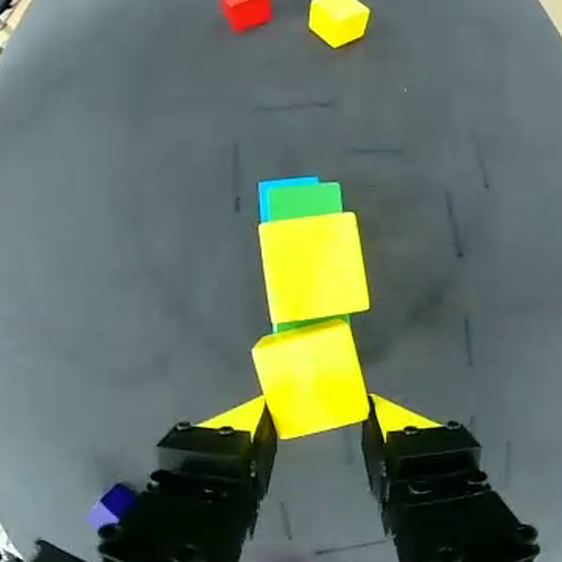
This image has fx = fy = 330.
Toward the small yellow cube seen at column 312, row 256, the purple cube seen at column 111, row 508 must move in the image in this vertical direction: up.
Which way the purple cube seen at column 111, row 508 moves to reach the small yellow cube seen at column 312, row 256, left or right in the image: right.
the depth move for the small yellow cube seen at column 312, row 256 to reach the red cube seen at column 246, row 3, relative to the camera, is farther
